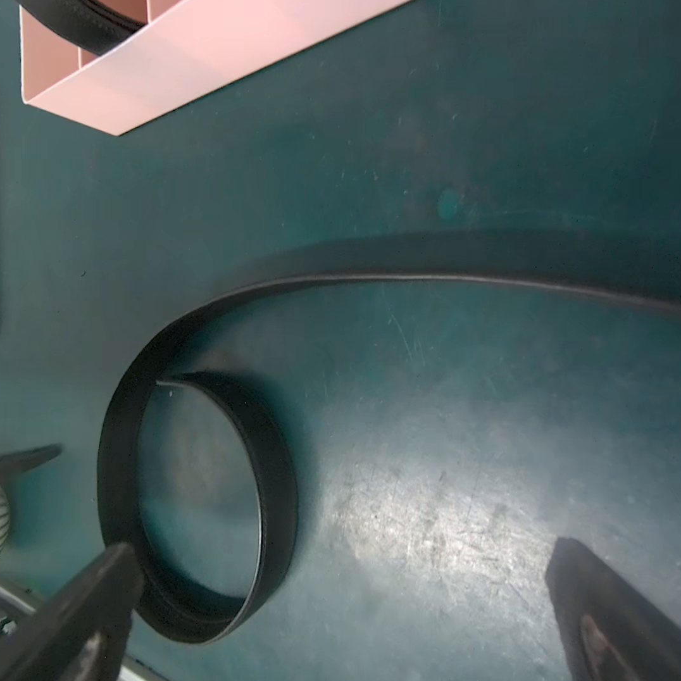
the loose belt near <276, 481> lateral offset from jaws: 3.3 cm to the left
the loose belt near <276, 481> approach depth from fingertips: 13.7 cm
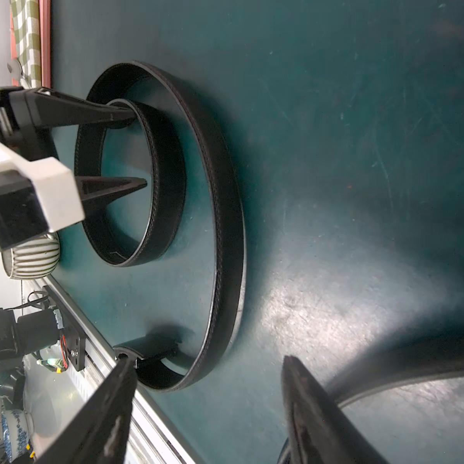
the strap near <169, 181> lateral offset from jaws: 2.6 cm to the left
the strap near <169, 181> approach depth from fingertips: 16.0 cm
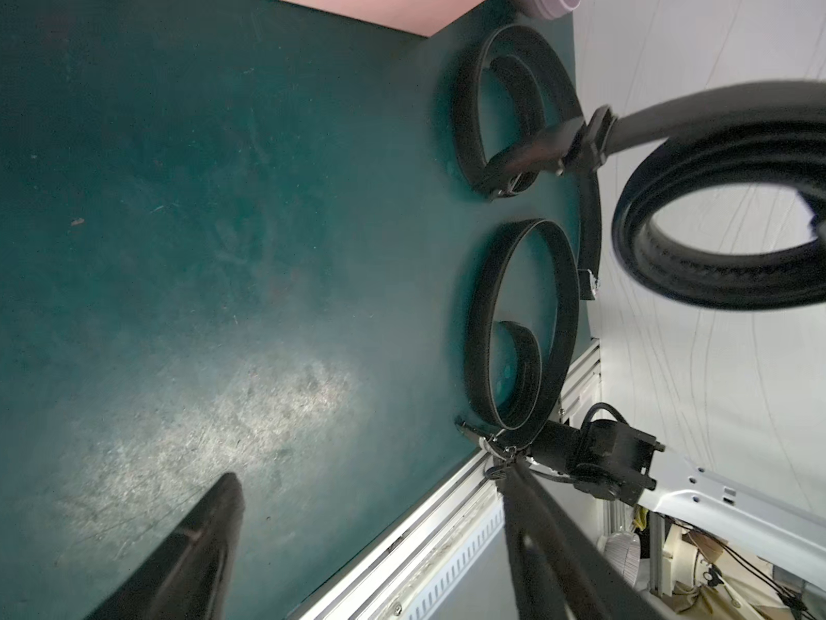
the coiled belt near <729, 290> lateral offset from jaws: 21.7 cm to the right
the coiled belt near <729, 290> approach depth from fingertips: 12.3 cm
